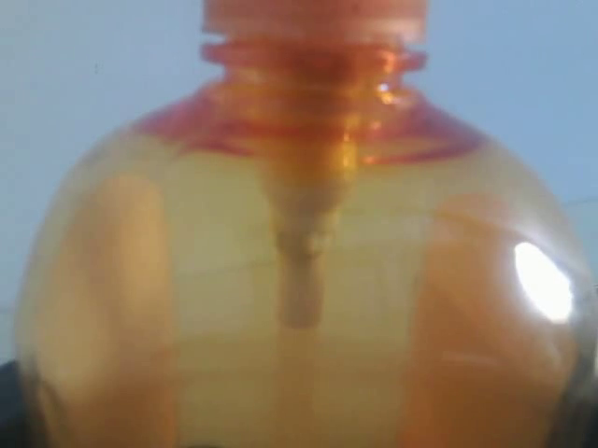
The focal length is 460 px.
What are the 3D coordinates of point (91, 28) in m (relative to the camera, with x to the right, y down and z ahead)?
(-0.126, -0.107, 0.283)

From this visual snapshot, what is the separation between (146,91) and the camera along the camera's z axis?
0.30 metres

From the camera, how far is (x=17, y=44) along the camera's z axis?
280 millimetres

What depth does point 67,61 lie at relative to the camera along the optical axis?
289 mm

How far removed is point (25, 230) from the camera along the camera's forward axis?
1.080 ft

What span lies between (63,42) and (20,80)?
3.7cm

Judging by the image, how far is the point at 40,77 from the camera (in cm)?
29.0

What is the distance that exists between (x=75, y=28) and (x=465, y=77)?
264 millimetres

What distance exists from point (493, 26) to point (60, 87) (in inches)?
11.58

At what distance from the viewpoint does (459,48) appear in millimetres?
330

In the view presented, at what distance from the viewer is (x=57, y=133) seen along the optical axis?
30.5cm

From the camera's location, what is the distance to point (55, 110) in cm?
29.9

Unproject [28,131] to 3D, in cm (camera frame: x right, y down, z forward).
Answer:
(-17.4, -4.7, 30.1)

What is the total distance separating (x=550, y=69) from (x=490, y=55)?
0.168ft

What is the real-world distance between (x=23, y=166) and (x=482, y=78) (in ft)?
1.07

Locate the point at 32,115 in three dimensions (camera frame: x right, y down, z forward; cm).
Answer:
(-17.0, -5.6, 29.7)

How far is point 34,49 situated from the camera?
0.28 m

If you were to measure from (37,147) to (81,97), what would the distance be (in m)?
0.04
